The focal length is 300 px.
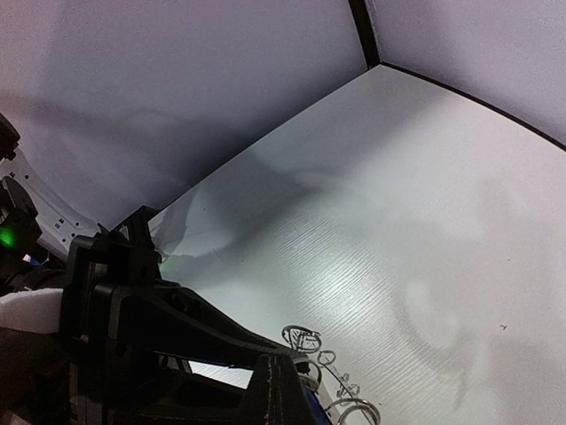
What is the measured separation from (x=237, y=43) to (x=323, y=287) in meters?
0.524

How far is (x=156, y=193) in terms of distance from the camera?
2.291 ft

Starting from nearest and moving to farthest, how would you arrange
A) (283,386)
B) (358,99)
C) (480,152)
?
(283,386) → (480,152) → (358,99)

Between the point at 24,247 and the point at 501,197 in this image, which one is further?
the point at 501,197

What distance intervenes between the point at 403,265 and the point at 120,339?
0.364 metres

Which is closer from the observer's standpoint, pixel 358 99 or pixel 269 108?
pixel 358 99

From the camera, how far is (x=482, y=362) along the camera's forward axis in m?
0.266

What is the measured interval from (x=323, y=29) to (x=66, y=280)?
29.78 inches

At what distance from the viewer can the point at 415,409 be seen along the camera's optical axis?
267 millimetres

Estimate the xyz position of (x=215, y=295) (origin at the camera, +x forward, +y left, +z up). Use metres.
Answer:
(0.464, 0.108, -0.133)

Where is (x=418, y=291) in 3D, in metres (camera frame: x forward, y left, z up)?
(0.352, -0.172, -0.100)

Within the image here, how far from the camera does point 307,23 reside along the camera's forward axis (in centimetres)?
62.5

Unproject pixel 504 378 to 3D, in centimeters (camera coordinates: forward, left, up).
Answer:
(24.3, -25.0, -18.5)

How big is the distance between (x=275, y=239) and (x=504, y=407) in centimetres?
40.6

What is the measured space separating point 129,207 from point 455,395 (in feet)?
2.433

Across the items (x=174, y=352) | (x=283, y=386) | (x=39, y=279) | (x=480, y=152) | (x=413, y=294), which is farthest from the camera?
(x=480, y=152)

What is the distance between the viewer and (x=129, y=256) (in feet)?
0.413

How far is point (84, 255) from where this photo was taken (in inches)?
4.05

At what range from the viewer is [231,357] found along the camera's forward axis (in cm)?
10.2

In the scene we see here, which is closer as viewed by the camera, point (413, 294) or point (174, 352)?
point (174, 352)

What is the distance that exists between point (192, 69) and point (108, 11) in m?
0.221

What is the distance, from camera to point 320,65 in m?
0.709

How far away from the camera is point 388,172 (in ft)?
1.591
